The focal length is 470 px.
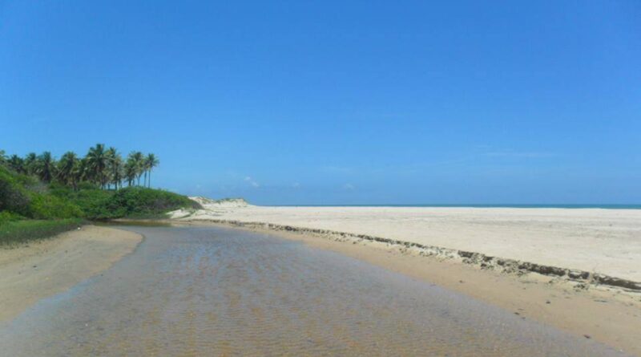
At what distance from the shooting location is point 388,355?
6918 mm

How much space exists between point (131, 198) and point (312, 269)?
191 ft

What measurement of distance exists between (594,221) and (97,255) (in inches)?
1140

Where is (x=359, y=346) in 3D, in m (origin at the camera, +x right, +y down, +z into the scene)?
(0.60, 2.60, 7.34)

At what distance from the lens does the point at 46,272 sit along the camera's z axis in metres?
15.2

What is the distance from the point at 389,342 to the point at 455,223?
2485 centimetres

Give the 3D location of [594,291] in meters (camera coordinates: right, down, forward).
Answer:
(6.09, 2.52, 10.56)

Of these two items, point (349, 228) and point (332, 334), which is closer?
point (332, 334)

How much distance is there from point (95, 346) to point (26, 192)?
1491 inches

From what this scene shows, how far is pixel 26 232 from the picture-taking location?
81.3ft

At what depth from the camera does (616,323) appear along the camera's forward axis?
8281 mm

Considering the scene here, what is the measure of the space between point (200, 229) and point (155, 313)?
32541 millimetres

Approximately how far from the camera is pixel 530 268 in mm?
13227

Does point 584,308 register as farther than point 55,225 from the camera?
No

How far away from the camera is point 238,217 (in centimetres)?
5769

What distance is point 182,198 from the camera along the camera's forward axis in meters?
71.7

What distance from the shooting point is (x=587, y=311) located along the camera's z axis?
9.16 m

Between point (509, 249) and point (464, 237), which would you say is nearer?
point (509, 249)

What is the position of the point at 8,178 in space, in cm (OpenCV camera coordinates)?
(-2352, 0, 3575)

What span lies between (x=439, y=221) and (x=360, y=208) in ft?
133

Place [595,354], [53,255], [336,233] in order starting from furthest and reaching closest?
1. [336,233]
2. [53,255]
3. [595,354]

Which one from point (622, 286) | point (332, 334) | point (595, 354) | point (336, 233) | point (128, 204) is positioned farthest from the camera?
point (128, 204)

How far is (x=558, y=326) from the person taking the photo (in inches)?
328
